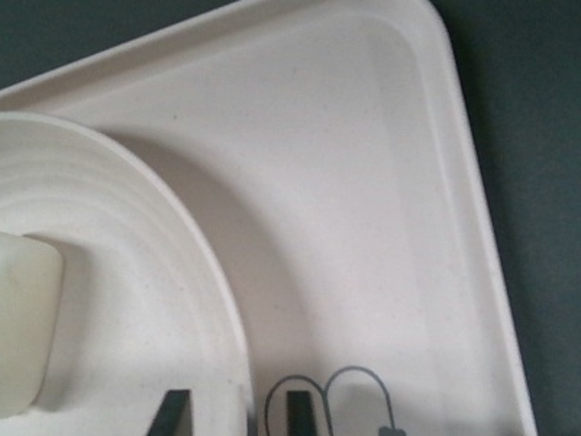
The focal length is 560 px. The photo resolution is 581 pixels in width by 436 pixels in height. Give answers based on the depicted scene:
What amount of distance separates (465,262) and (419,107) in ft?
0.157

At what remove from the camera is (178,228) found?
18.0 cm

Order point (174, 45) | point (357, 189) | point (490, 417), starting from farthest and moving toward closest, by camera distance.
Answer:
point (174, 45)
point (357, 189)
point (490, 417)

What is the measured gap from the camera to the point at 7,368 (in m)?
0.175

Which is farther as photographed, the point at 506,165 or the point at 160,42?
the point at 160,42

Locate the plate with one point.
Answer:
(144, 303)

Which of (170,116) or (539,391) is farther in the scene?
(170,116)

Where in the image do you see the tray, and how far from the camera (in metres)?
(374,174), 0.173 metres

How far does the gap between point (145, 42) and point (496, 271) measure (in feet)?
0.443

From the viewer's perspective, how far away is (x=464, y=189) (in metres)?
0.160

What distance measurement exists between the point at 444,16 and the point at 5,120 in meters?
0.148

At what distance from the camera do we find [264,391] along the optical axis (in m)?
0.176

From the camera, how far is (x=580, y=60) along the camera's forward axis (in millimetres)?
158

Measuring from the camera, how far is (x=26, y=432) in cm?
19.9

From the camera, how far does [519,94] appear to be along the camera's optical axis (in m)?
0.163

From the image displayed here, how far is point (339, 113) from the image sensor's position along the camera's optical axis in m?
0.179

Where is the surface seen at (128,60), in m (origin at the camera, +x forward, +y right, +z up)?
(0.198, -0.058, 0.056)

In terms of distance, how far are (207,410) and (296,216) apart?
0.227ft

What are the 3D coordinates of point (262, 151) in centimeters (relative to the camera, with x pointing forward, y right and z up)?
(18.5, -0.9, 2.2)
